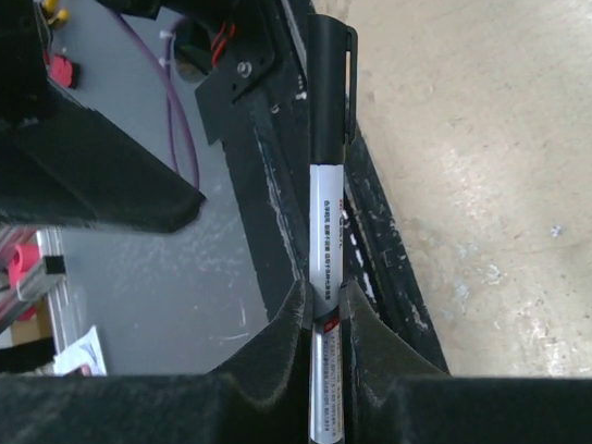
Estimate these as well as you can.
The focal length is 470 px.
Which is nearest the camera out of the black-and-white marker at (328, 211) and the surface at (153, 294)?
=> the black-and-white marker at (328, 211)
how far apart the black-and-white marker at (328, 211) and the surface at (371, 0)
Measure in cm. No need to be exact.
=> 27cm
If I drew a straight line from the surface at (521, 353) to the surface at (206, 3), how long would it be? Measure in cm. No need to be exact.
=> 38cm
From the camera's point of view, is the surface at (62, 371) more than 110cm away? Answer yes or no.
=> no
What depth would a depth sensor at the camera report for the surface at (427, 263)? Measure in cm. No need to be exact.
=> 32cm
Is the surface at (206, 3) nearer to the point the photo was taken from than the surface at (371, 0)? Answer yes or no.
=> no
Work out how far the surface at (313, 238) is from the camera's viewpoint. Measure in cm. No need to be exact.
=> 14cm
